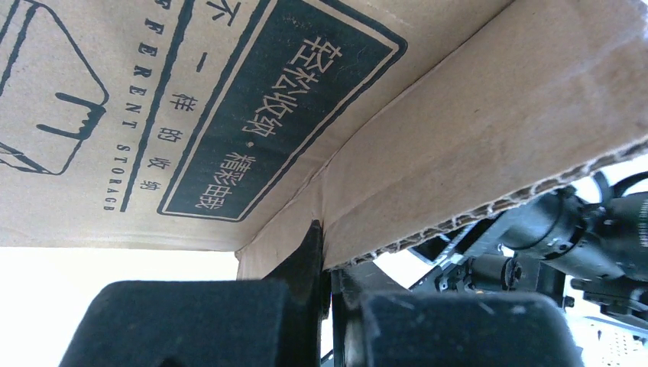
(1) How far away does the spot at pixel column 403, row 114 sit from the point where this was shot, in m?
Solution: 0.119
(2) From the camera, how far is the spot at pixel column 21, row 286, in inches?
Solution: 8.8
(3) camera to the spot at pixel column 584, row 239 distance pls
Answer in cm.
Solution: 21.9
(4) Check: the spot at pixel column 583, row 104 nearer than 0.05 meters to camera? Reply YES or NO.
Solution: NO.
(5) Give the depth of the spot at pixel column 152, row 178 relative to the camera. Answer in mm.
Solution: 153
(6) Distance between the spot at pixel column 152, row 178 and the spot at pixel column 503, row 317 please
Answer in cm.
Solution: 15.7
